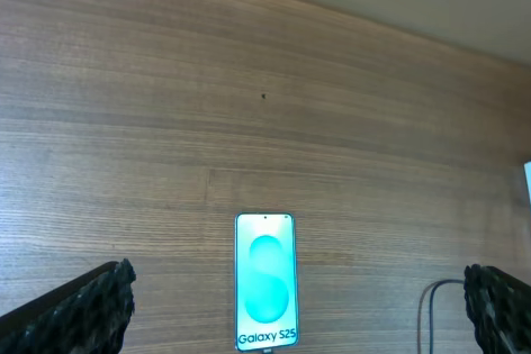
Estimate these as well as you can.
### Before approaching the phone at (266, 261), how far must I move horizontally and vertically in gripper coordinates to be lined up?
left 4.5 centimeters, then down 22.1 centimeters

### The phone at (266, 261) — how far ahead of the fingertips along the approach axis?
~24.8 centimeters

